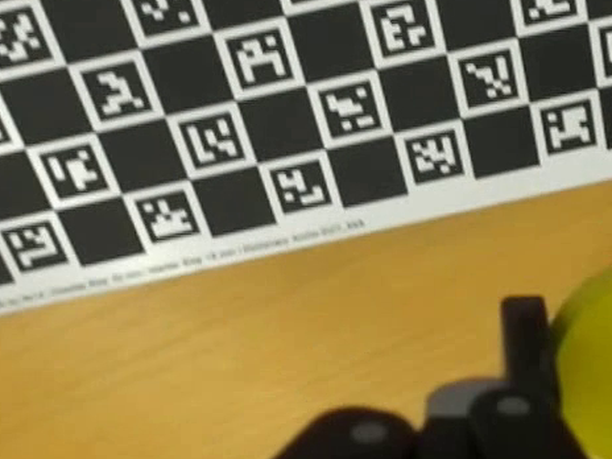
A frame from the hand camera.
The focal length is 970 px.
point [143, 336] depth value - 31.9 cm
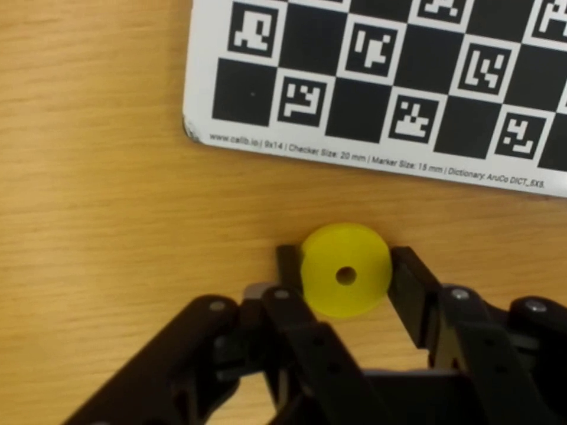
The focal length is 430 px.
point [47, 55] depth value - 14.3 cm
